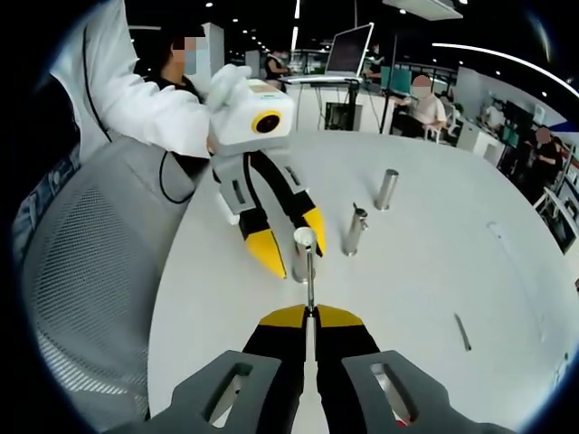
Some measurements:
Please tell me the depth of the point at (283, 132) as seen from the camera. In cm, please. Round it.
approx. 17 cm

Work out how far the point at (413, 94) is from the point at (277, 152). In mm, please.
approx. 2014 mm

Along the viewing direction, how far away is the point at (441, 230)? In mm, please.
approx. 250 mm

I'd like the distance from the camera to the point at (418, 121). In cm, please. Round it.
approx. 169 cm

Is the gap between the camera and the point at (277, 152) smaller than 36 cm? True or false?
true

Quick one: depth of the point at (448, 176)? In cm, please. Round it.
approx. 38 cm

